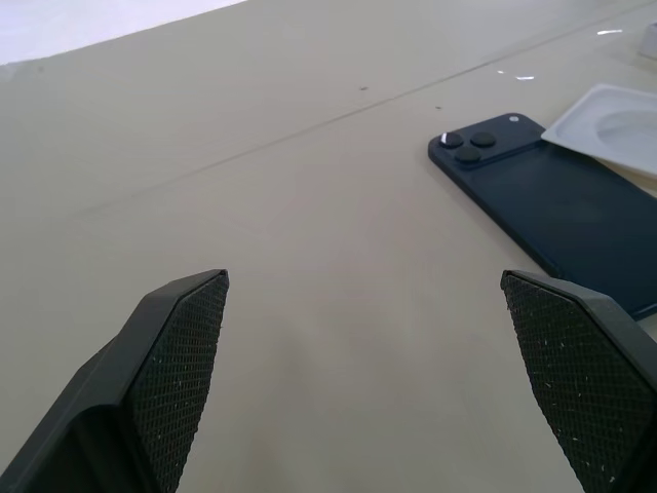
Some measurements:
### Range to pixel (x=196, y=338)?
A. 25 millimeters B. 81 millimeters C. 146 millimeters D. 45 millimeters
B. 81 millimeters

### Kindly provide the distance between pixel (x=492, y=158) and pixel (x=196, y=338).
A. 461 millimeters B. 319 millimeters C. 153 millimeters D. 221 millimeters
D. 221 millimeters

### What's the as-the-crow-flies distance from pixel (x=519, y=133) to pixel (x=639, y=181)?
A. 183 millimeters B. 72 millimeters C. 45 millimeters D. 115 millimeters
B. 72 millimeters

### How much distance separates the camera from pixel (x=639, y=181)?
A. 117 millimeters B. 223 millimeters
B. 223 millimeters

### Quick one: depth of pixel (x=492, y=158)?
A. 74 millimeters B. 135 millimeters C. 247 millimeters D. 451 millimeters
C. 247 millimeters

### what depth is pixel (x=175, y=451) at
A. 321 millimeters B. 69 millimeters C. 32 millimeters D. 149 millimeters
B. 69 millimeters

